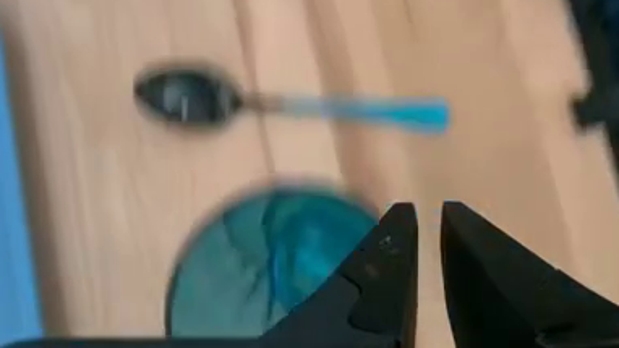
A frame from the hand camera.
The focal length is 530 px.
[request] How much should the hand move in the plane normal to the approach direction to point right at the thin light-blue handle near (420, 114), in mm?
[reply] Right by 14 mm and down by 54 mm.
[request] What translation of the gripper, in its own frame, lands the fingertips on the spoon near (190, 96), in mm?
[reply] Left by 134 mm, down by 36 mm and forward by 225 mm.
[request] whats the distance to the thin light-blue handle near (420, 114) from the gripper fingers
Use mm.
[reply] 250 mm.
